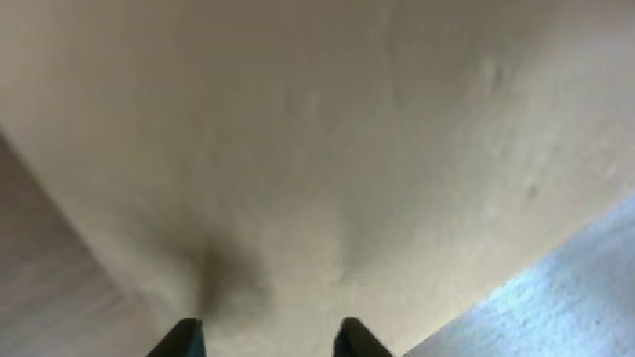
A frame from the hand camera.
Depth comparison of the spot at pixel <0, 17> and the spot at pixel <89, 263>: the farther is the spot at pixel <89, 263>.
Along the camera's viewing axis, the spot at pixel <35, 228> is 17.9 centimeters out.
Between the spot at pixel <13, 316> and the spot at pixel <634, 229>, the one more in the foreground is the spot at pixel <13, 316>.
The distance between the camera and the spot at pixel <33, 324> comes out to 18.4 centimeters.
The scene depth at the spot at pixel <83, 218> is 18.2 centimeters.
